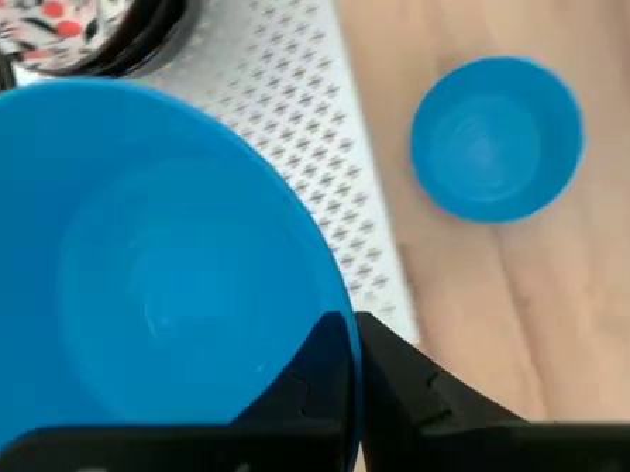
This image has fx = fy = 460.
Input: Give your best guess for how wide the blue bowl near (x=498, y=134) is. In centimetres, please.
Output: 12 centimetres
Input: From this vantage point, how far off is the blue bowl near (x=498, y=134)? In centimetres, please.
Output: 37 centimetres
